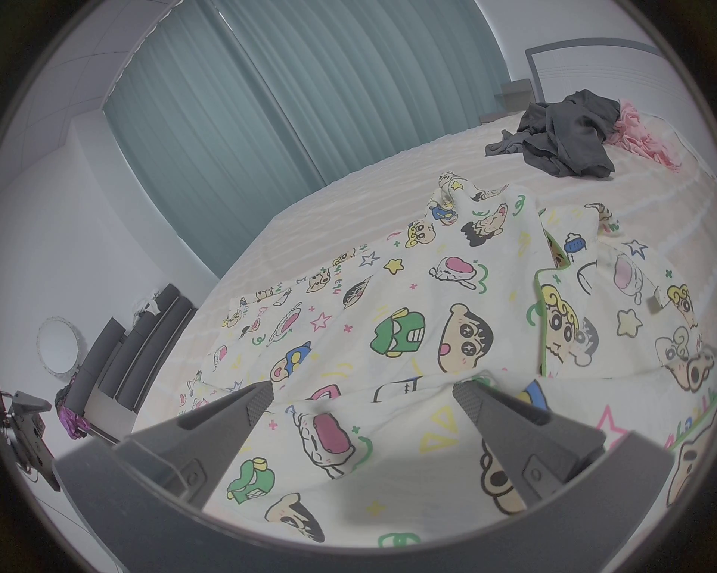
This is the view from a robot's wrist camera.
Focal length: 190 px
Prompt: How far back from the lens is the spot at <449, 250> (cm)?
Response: 19.5 centimetres

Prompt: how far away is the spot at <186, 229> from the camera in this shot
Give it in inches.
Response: 61.4 inches

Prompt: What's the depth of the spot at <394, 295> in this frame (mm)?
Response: 193 millimetres

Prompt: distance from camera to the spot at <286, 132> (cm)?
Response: 110.8 centimetres

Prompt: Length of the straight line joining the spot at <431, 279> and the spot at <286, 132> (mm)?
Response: 1546 millimetres

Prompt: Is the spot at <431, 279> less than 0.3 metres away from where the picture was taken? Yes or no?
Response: yes

